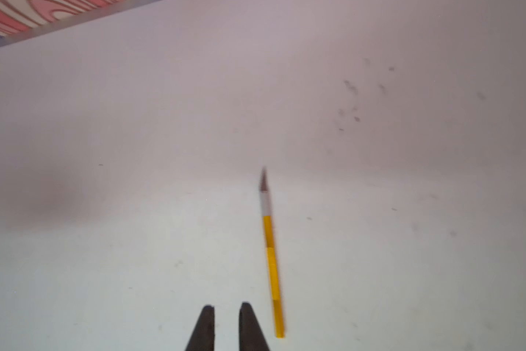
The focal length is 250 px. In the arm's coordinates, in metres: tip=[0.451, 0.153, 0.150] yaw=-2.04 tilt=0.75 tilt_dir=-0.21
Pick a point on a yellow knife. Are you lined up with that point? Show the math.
Yellow knife: pixel (272, 258)
Going straight down, the gripper lands at: (264, 277)
Gap right in the image: about 0.007 m
Gap up in the image: about 0.016 m
Image right, in the arm's axes = (cos(yaw), sin(yaw)) = (cos(-2.04), sin(-2.04)) = (-0.452, -0.892)
Image up, in the arm's axes = (-sin(yaw), cos(yaw)) = (0.892, -0.452)
Move = gap right * image right + gap up * image up = 0.007 * (-0.452, -0.892) + 0.016 * (0.892, -0.452) = (0.011, -0.013) m
Target = tip + move = (0.451, 0.153) + (0.011, -0.013) = (0.462, 0.140) m
Distance to move = sqrt(0.011^2 + (-0.013)^2) = 0.017 m
Lined up (within 0.02 m)? 0.017 < 0.02, so yes
